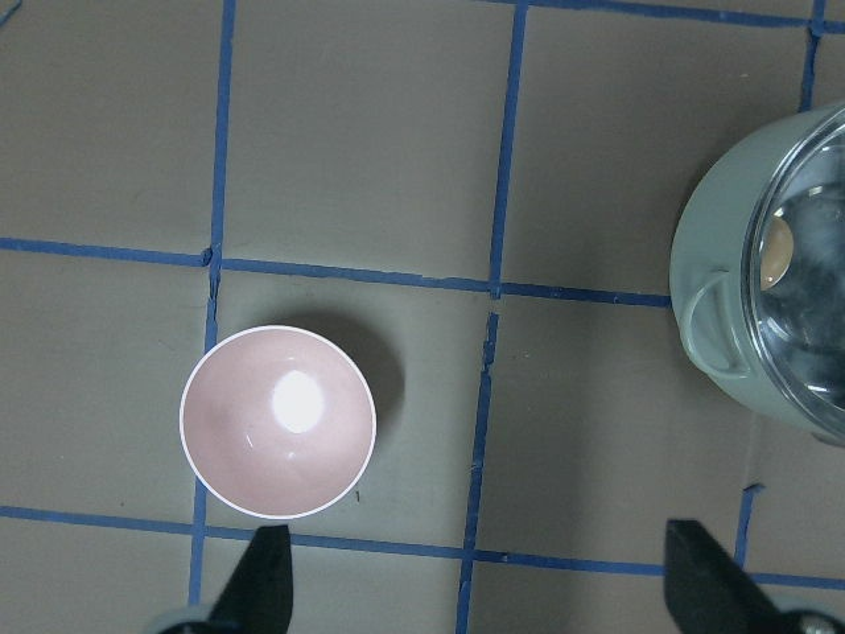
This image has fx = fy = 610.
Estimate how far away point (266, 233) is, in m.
0.520
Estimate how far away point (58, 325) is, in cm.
52.8
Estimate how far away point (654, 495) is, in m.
0.535
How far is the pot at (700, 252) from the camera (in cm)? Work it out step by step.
Real size: about 20.6 cm
Edge pixels: (757, 131), (757, 411)
Apparent size = 411 - 131 = 280 px
Depth = focal length * real size / apparent size = 610 * 20.6 / 280 = 44.9 cm
